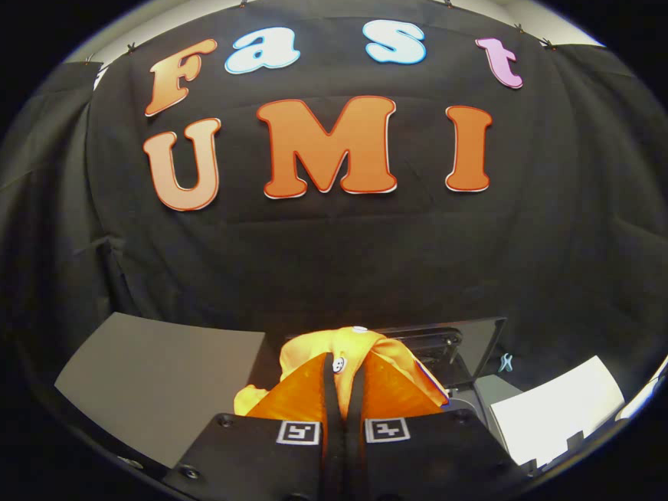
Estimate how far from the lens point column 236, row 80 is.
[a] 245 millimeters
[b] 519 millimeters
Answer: b
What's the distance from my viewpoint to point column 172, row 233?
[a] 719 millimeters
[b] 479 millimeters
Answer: a
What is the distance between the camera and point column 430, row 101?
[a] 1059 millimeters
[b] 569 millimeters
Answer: b
